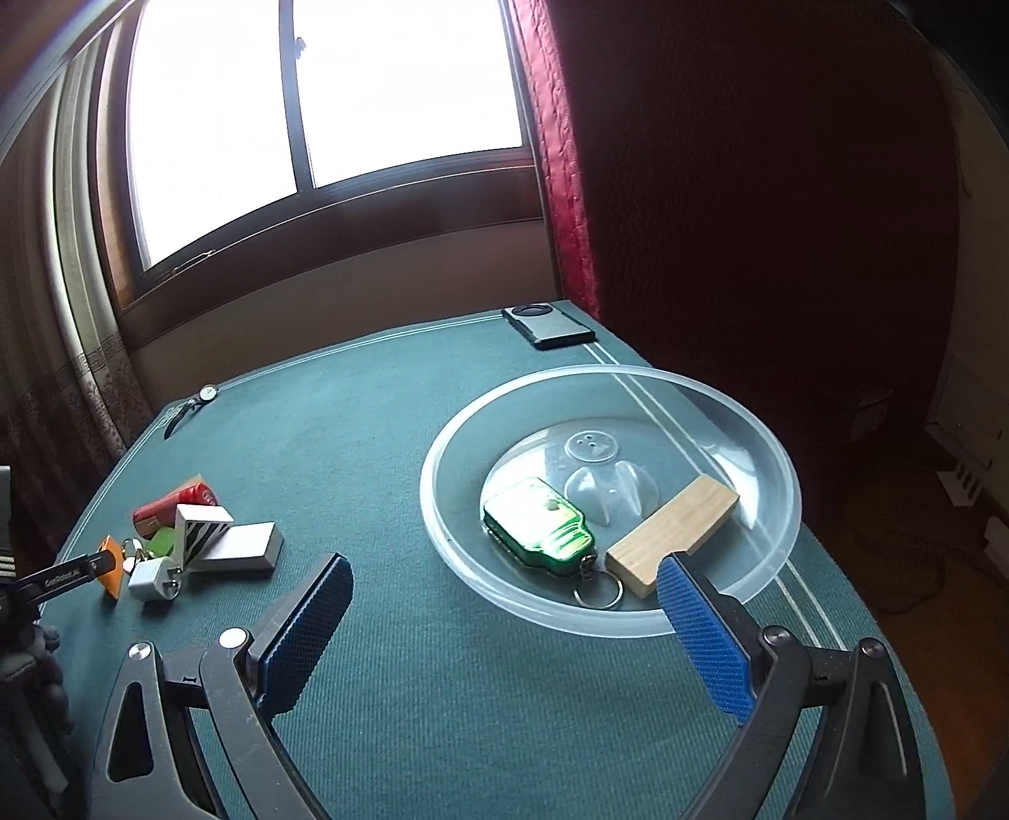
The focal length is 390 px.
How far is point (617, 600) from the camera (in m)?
0.177
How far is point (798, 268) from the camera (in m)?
0.488
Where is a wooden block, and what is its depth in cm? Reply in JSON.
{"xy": [671, 535], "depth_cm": 18.8}
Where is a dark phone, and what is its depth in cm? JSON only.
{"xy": [549, 328], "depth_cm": 46.3}
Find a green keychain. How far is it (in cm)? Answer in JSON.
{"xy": [539, 527], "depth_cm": 19.9}
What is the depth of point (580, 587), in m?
0.186
